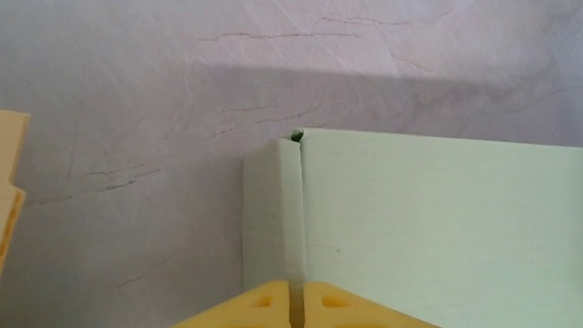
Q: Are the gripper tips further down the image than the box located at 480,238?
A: Yes.
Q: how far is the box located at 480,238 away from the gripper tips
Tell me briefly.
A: The box located at 480,238 is located 7.1 centimetres from the end effector's fingertips.
